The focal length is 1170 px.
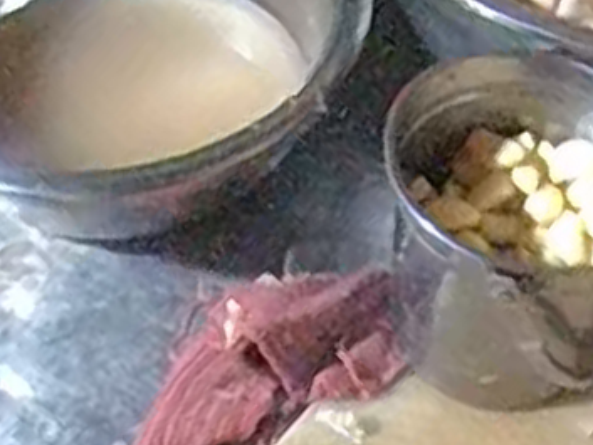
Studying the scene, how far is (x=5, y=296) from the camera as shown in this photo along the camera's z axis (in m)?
0.674

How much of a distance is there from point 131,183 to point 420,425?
0.188m

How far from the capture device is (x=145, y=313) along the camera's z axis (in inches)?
25.90

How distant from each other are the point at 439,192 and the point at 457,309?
6.4cm

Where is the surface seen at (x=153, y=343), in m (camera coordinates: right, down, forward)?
(-0.078, 0.066, 0.647)

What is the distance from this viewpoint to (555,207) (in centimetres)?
56.9

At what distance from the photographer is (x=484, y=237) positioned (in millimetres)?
571

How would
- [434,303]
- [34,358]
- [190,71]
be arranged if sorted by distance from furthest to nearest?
[190,71] → [34,358] → [434,303]

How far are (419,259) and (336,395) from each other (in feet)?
0.308

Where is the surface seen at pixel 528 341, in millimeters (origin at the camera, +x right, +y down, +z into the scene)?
(100, 51, 502)

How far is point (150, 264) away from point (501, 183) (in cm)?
22.1

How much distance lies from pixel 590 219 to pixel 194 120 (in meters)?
0.288

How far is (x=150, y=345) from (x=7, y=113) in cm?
20.6

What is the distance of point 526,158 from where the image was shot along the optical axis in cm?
57.5

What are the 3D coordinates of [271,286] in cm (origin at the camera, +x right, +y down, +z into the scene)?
(-1.3, 3.3, 60.4)

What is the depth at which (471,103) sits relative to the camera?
1.867ft

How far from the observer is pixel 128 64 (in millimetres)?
759

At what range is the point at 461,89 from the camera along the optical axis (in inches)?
22.11

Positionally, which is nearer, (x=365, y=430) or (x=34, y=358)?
(x=365, y=430)

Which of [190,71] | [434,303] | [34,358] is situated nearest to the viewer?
[434,303]

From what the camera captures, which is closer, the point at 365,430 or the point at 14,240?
the point at 365,430

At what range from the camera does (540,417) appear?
0.584m
